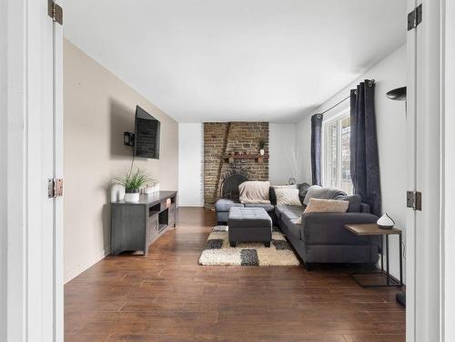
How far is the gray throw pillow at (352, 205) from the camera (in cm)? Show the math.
Edges: (335, 199), (361, 199)
Physical size ~ 30.2 cm
Apparent size = 361 - 335 = 26 px
Focal length ~ 270 px
Depth = focal length * physical size / apparent size = 270 * 30.2 / 26 = 313.6 cm
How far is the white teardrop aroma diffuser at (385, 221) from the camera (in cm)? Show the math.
Edges: (380, 216), (392, 227)
Physical size ~ 16.2 cm
Apparent size = sqrt((392 - 380)**2 + (227 - 216)**2) = 16 px
Depth = focal length * physical size / apparent size = 270 * 16.2 / 16 = 273.4 cm
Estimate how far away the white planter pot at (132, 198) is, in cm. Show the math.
Edges: (124, 197), (139, 197)
Physical size ~ 20.1 cm
Apparent size = 139 - 124 = 15 px
Depth = focal length * physical size / apparent size = 270 * 20.1 / 15 = 361.8 cm
